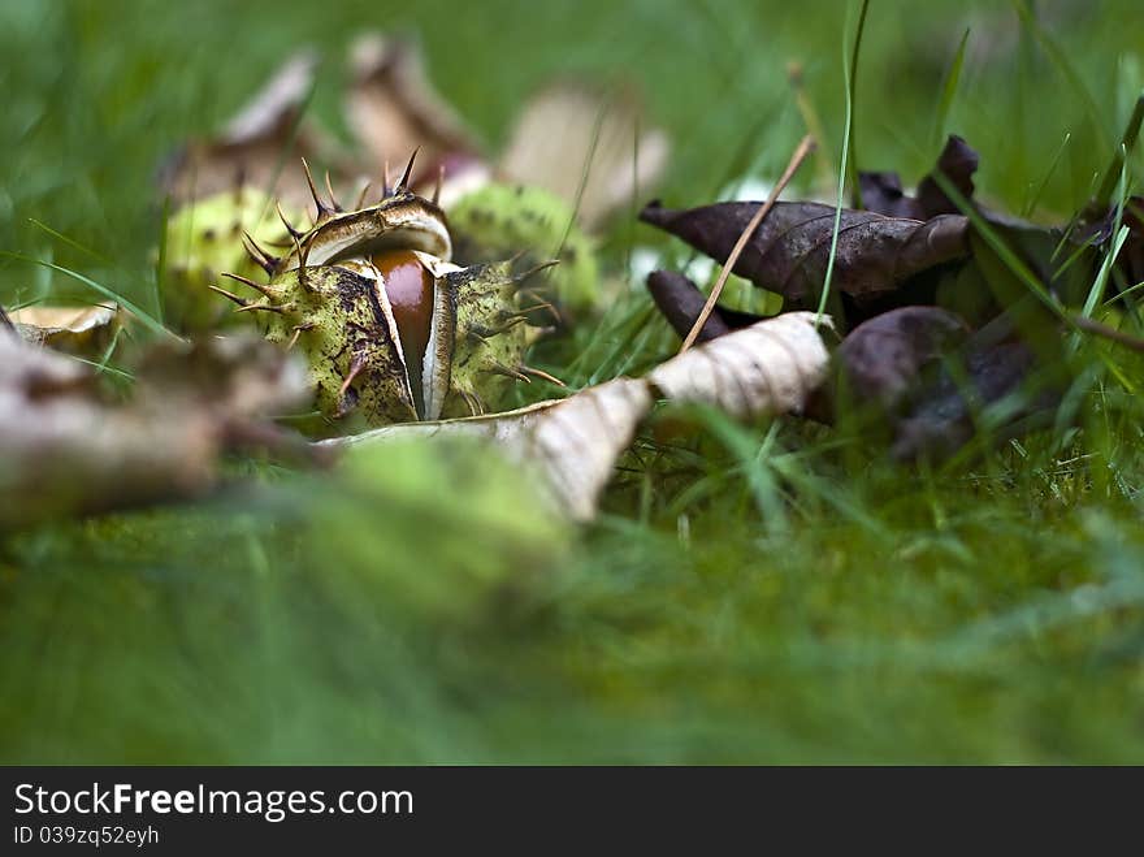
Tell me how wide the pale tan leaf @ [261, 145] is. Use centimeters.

4.1 centimeters.

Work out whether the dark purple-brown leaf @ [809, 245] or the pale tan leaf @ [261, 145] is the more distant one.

The pale tan leaf.

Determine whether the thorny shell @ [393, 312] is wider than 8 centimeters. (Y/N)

N.

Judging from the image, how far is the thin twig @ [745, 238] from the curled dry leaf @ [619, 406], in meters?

0.063 meters.

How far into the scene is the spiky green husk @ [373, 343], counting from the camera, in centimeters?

31.9 centimeters.

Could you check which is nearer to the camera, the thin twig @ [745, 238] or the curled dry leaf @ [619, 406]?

The curled dry leaf.

